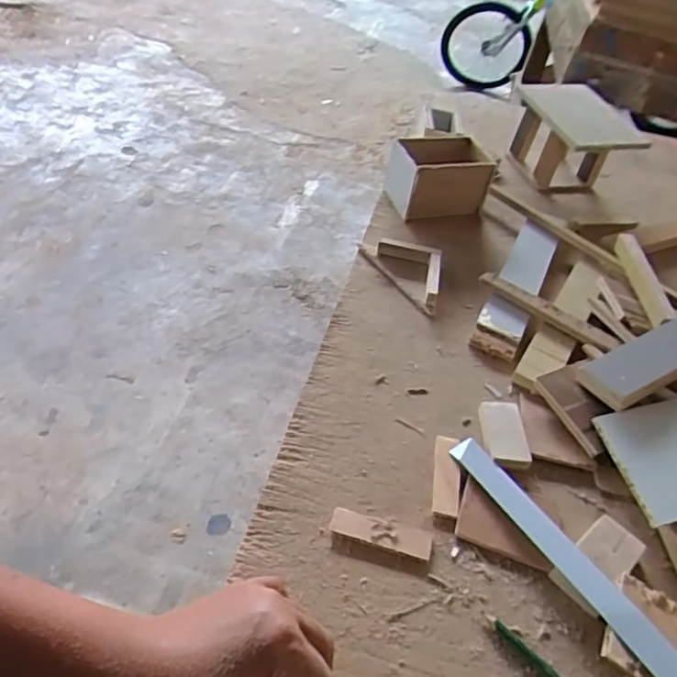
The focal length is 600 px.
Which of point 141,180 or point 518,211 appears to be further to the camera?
point 141,180

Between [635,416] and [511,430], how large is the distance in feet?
0.370

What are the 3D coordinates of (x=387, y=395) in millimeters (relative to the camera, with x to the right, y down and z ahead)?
(44, 52, 536)

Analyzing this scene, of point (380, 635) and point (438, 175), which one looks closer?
point (380, 635)

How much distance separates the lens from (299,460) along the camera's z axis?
1.570ft

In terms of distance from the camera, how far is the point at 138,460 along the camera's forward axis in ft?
4.376

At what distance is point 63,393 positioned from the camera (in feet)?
4.638

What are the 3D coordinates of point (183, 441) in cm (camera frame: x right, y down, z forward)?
(-35.9, 24.0, 138.4)

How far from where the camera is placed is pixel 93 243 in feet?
5.797

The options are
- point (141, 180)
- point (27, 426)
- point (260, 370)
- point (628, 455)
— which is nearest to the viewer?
point (628, 455)

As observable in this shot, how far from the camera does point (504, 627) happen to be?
0.399 meters

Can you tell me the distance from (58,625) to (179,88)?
2.728 m

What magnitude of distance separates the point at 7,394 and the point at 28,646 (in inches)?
49.17

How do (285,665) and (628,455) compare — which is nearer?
(285,665)

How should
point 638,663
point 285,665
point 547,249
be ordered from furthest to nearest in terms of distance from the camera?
point 547,249, point 638,663, point 285,665

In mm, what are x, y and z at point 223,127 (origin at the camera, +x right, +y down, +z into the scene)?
(-480, -881, 2484)

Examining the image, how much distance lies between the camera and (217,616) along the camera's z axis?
1.051 ft

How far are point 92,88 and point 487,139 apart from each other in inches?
84.62

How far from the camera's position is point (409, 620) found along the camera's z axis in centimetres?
39.8

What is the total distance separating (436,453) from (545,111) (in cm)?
58.7

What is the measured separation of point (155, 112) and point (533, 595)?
8.180ft

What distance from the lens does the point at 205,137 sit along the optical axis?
2.401 meters

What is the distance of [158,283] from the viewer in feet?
5.667
